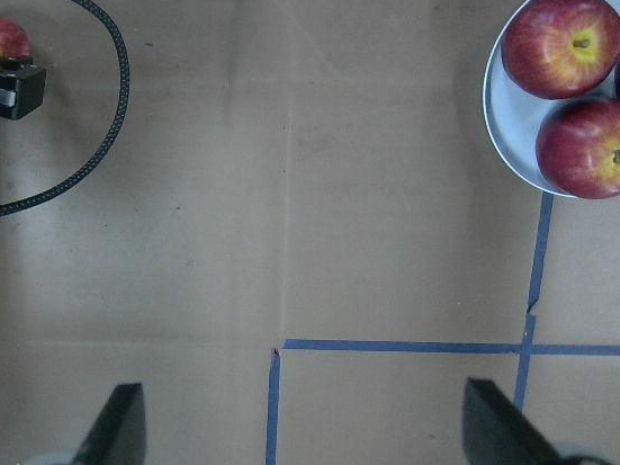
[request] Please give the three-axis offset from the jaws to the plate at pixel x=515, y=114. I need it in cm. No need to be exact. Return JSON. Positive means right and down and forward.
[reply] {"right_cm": 20, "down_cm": -11, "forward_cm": 29}
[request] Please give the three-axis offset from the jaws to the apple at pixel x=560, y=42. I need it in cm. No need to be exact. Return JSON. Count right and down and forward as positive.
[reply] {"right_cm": 20, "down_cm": -15, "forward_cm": 22}
